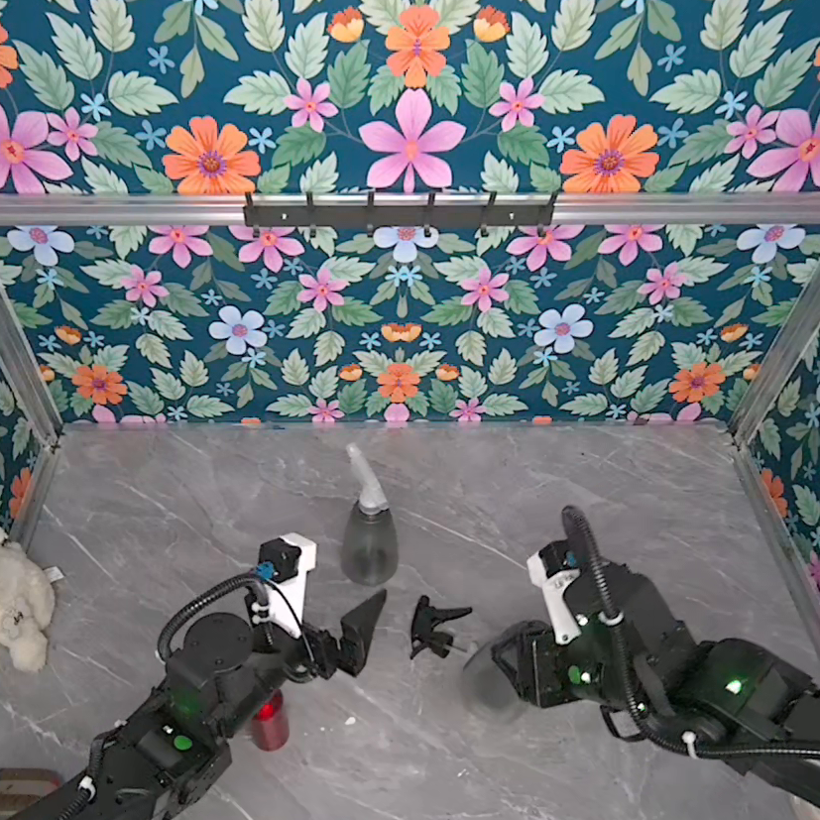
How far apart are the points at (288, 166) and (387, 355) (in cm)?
34.0
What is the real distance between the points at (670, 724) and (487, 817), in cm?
38.5
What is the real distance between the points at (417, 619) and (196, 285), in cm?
57.5
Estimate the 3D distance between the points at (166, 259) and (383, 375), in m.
0.379
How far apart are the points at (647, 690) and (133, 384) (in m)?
0.940
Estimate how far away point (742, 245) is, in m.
1.015
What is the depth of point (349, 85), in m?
0.846
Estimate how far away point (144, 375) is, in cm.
118.1
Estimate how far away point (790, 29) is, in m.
0.798
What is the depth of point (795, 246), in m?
1.018
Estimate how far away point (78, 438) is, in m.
1.232
